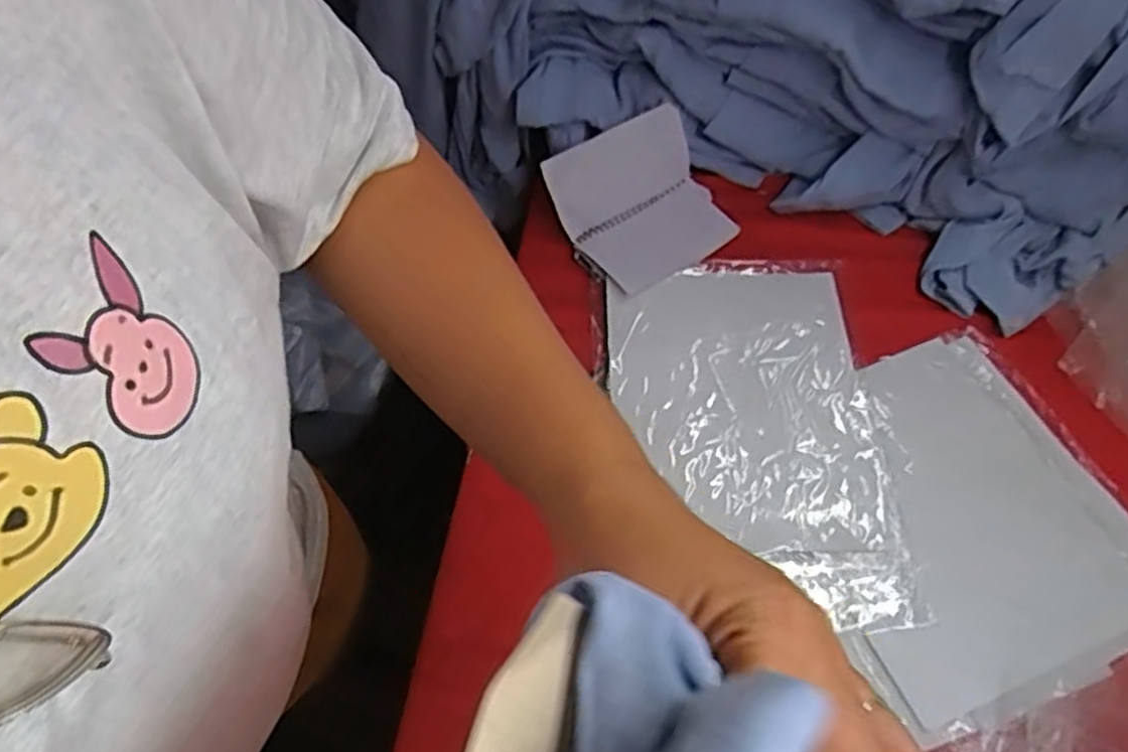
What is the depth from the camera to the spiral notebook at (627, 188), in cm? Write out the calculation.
Edges: (601, 132), (674, 274)
Physical size across the line of sight ≈ 14.5 cm
Size in the image = √((674 - 601)² + (274 - 132)²) = 160 px
Focal length ≈ 750 px
Distance = focal length · physical size / size in the image = 750 · 14.5 / 160 = 68.0 cm
